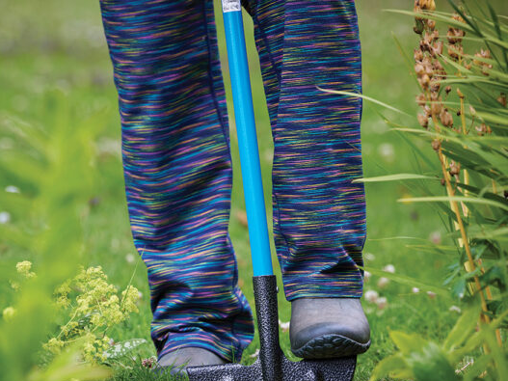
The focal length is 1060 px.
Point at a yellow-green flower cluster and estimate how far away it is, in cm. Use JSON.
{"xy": [92, 312], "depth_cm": 139.1}
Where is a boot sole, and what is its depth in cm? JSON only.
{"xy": [331, 347], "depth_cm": 139.1}
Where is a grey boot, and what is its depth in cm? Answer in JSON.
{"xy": [328, 328], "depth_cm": 139.9}
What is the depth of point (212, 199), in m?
1.542
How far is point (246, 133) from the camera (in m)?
1.439
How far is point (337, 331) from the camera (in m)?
1.394
